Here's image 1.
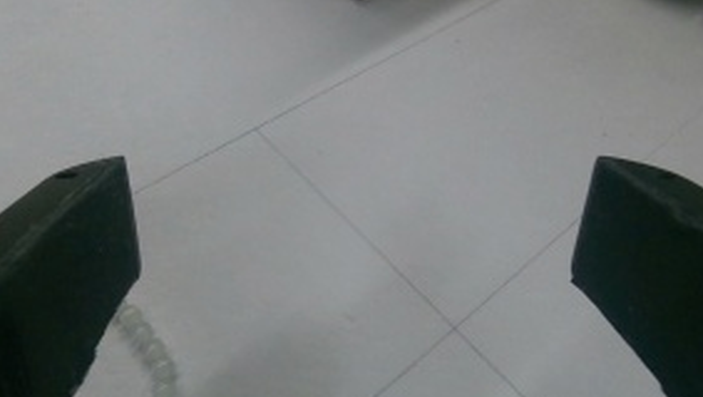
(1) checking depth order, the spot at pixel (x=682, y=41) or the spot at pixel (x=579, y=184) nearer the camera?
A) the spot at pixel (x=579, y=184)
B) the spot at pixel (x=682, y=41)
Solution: A
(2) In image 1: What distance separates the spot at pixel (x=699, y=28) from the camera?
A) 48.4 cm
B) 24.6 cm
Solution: B
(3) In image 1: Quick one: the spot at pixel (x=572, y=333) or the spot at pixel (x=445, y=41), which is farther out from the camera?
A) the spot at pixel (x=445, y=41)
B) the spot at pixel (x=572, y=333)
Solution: A
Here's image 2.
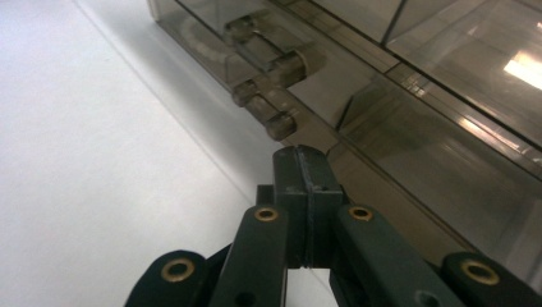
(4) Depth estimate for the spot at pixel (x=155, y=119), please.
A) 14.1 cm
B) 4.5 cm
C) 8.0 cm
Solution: A
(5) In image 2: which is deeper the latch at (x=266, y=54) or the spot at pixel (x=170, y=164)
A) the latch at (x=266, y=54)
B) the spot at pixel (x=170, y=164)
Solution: B
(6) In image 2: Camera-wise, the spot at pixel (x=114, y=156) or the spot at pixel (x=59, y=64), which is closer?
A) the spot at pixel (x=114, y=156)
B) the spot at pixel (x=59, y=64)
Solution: A
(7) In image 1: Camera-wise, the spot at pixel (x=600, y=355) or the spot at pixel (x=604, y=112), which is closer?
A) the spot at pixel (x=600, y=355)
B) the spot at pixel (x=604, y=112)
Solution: A
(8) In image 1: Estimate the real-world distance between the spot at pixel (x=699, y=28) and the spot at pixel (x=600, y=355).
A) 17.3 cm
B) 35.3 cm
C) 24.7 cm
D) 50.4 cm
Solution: A
